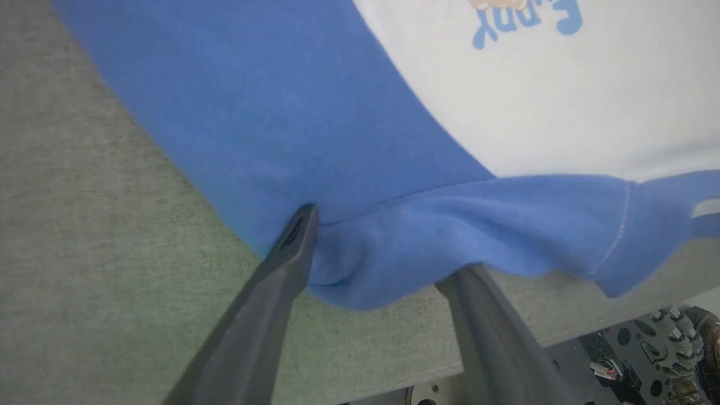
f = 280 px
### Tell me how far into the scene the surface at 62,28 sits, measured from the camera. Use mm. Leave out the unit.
95

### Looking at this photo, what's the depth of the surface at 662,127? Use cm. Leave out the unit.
13.3

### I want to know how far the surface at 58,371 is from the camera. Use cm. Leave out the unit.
9.0

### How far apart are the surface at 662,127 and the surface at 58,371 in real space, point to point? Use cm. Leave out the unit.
28.5

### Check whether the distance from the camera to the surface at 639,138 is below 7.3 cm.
nope

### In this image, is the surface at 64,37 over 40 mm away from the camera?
yep

